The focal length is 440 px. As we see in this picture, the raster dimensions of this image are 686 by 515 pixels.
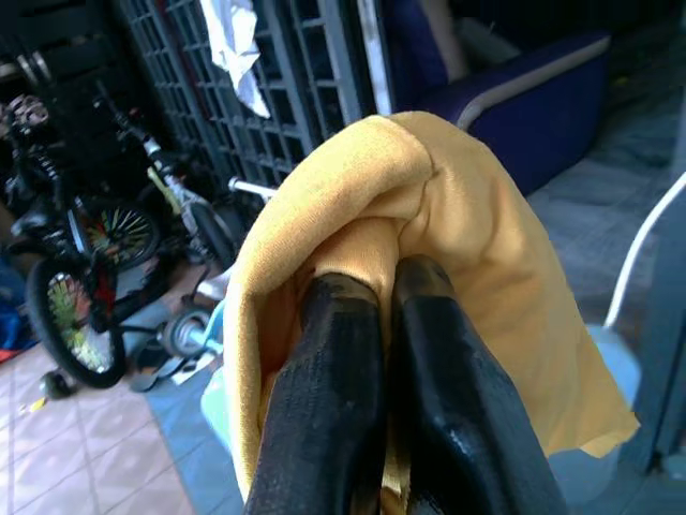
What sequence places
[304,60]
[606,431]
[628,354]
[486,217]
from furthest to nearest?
[304,60]
[628,354]
[606,431]
[486,217]

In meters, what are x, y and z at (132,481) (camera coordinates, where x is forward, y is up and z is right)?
(1.044, -0.549, -0.508)

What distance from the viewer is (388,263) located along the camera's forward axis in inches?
3.32

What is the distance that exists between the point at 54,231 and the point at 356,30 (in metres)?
1.051

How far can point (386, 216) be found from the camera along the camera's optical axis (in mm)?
90

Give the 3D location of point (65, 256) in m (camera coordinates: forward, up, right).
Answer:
(1.300, -0.011, -0.833)

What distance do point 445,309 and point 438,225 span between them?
0.104 feet

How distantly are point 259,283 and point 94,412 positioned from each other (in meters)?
1.442

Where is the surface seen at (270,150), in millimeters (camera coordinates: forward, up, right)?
(1378, 325, -230)

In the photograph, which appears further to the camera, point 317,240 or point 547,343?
point 547,343

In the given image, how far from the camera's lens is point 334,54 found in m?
0.956

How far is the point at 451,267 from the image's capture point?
0.341ft

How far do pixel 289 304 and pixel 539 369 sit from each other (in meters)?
0.074

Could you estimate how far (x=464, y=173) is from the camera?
0.095 m

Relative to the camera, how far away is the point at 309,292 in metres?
0.080

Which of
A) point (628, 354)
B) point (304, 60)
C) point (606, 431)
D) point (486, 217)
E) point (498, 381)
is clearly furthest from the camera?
point (304, 60)

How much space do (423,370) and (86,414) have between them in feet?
4.851

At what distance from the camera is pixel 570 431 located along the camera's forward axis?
133 millimetres

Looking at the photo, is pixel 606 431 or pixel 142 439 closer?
pixel 606 431

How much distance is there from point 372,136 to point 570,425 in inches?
4.25

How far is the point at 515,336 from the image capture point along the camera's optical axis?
0.112 meters

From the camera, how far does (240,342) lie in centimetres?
7.7

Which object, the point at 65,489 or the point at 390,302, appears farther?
the point at 65,489
